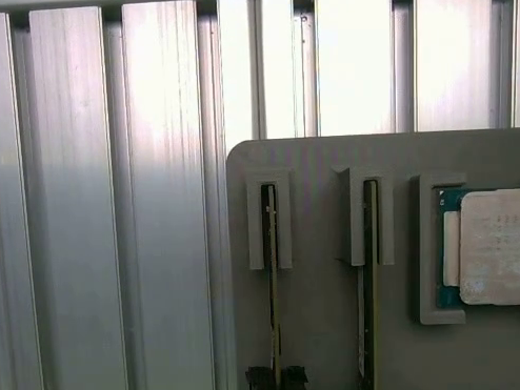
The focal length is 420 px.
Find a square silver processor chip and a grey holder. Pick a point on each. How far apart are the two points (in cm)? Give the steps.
Square silver processor chip: at (513, 249), depth ≈ 15.2 cm
Grey holder: at (463, 385), depth ≈ 17.1 cm
Offset in the image plane ≈ 5.7 cm
Depth offset = 17.1 - 15.2 = 1.9 cm
Total distance = √(offset in the image plane² + depth offset²) = √(5.7² + 1.9²) = 6.0 cm
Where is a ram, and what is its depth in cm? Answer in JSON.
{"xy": [273, 270], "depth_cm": 14.7}
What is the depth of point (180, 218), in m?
0.18
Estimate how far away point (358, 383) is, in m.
0.17
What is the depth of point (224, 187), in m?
0.18
